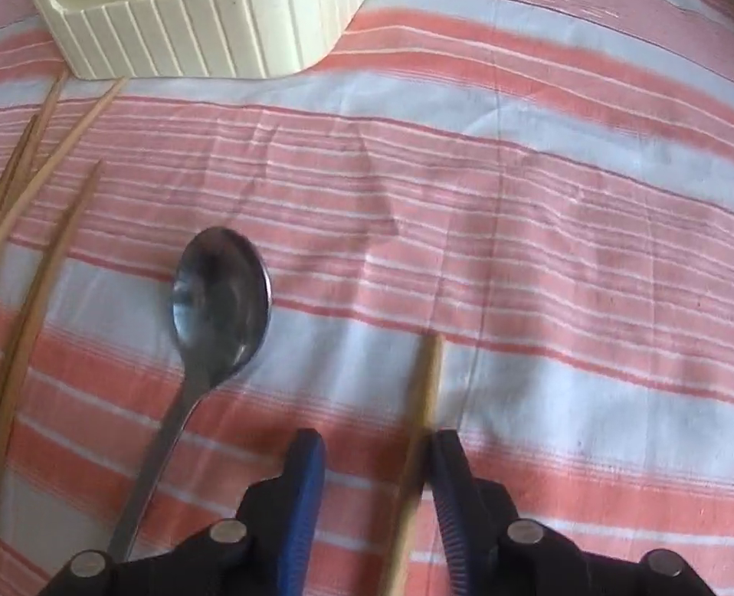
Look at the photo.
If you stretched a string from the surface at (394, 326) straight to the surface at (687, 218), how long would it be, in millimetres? ~120 millimetres
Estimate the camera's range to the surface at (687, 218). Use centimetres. ~14.6 centimetres
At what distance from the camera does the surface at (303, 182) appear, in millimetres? ~159 millimetres
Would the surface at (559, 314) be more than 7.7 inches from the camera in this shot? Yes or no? No
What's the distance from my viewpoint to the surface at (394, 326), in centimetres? ~13.4 centimetres
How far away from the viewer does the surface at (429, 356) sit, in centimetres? ~13.0 centimetres
